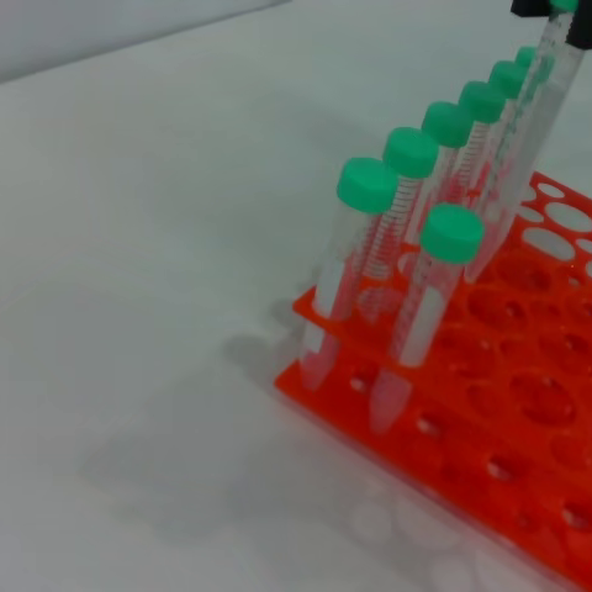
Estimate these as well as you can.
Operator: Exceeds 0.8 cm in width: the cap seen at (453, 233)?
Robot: yes
